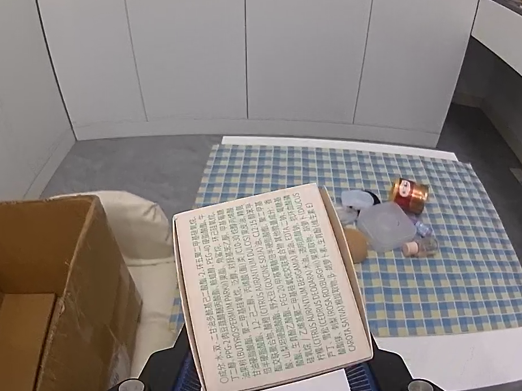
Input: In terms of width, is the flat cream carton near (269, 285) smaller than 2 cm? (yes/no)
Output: No.
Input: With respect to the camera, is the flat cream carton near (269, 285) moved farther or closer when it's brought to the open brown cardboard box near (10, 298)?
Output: Farther.
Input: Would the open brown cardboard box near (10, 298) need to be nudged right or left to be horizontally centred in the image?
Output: Right.
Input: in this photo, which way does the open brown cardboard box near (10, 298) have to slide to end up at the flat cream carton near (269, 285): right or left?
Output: Right.
